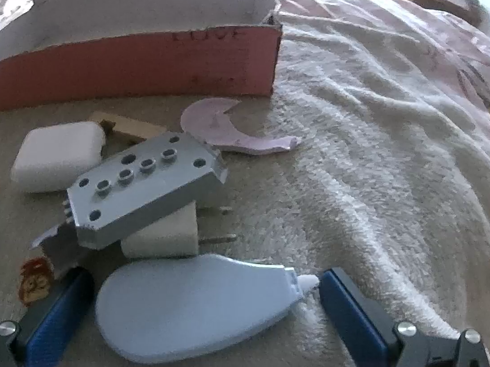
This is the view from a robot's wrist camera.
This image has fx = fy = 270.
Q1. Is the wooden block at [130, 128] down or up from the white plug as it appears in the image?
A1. Up

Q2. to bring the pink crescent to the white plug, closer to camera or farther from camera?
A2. Closer

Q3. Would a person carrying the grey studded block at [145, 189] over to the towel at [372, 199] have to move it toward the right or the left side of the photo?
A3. Right

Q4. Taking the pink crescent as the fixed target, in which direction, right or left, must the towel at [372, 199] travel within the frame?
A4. Left

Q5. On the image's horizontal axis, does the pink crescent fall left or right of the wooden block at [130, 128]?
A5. Right

